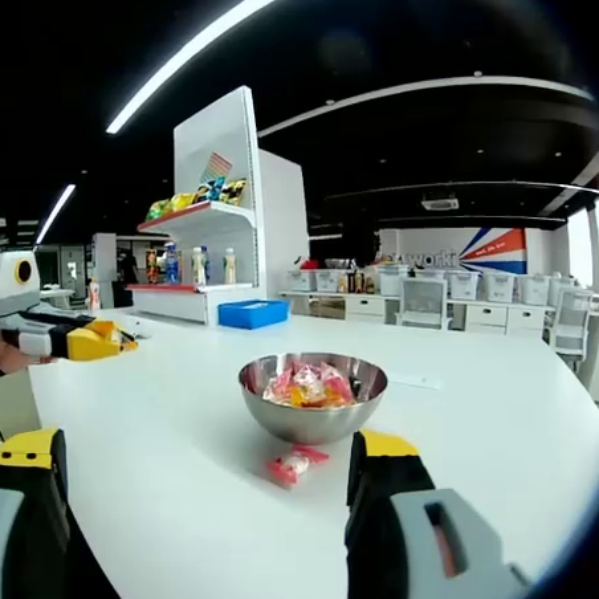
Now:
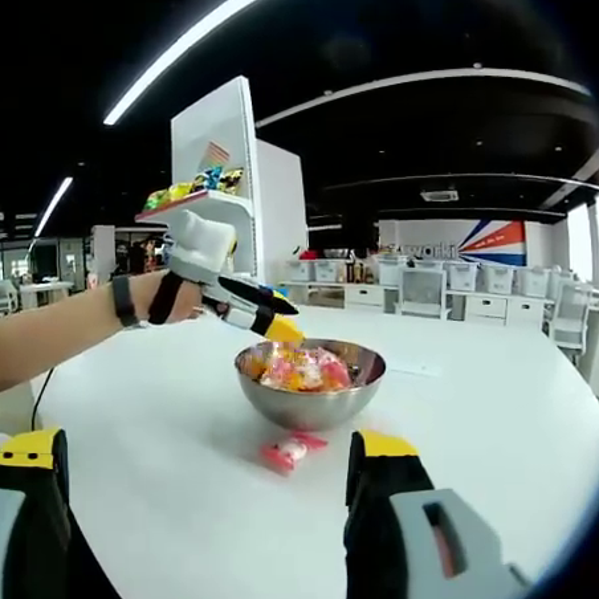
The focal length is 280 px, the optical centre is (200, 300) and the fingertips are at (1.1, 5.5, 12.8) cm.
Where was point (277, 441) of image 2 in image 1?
[280, 455]
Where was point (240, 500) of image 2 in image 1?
[242, 510]
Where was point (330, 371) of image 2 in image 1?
[333, 386]
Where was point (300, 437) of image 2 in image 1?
[303, 450]
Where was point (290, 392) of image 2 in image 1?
[293, 408]
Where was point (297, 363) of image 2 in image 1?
[299, 378]
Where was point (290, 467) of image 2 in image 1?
[293, 480]
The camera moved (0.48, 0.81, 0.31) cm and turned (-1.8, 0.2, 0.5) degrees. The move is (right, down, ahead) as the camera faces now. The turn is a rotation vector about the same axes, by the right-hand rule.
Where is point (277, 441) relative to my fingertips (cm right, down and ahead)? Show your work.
Match in image 1: (280, 455)
Lens distortion: too large to triangulate
Depth ≈ 27.7 cm
Right of the camera ≈ 8.6 cm
Down from the camera ≈ 15.9 cm
Offset = (right, down, depth) - fingertips = (8.6, 15.9, 27.7) - (1.1, 5.5, 12.8) = (7.5, 10.4, 14.9) cm
If I closed now, would that point be between the fingertips? no
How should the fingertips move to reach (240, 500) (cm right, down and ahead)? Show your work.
Match in image 1: (242, 510)
Lens distortion: too large to triangulate
Depth ≈ 21.2 cm
Right of the camera ≈ 3.7 cm
Down from the camera ≈ 18.8 cm
Offset = (right, down, depth) - fingertips = (3.7, 18.8, 21.2) - (1.1, 5.5, 12.8) = (2.6, 13.3, 8.4) cm
If I closed now, would that point be between the fingertips? no
